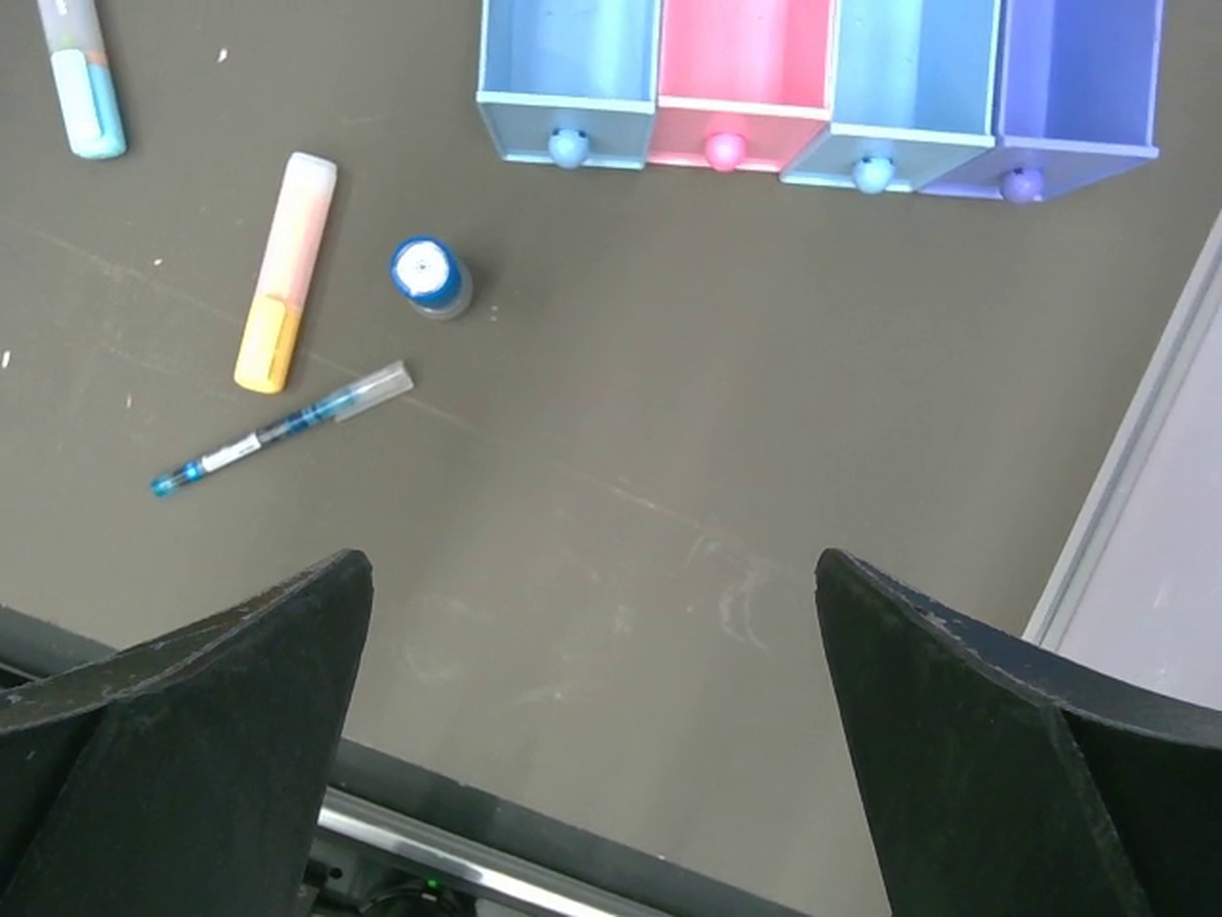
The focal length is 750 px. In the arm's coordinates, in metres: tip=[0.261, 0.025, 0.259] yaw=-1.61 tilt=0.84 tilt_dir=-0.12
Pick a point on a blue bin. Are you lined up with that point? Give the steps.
Blue bin: at (541, 119)
Going straight down, the gripper lands at: (557, 483)
Offset right in the picture ~ -0.009 m
Offset up in the picture ~ 0.161 m
Picture right, in the arm's axes = (cos(yaw), sin(yaw)) = (cos(-1.61), sin(-1.61)) = (-0.039, -0.999)
Picture up, in the arm's axes = (-sin(yaw), cos(yaw)) = (0.999, -0.039)
Move = offset right * picture right + offset up * picture up = -0.009 * (-0.039, -0.999) + 0.161 * (0.999, -0.039) = (0.161, 0.003) m
New position = tip + move = (0.261, 0.025) + (0.161, 0.003) = (0.422, 0.028) m
Length of the move = sqrt(0.161**2 + 0.003**2) = 0.161 m
Lined up (within 0.02 m)? 0.161 >= 0.02, so no
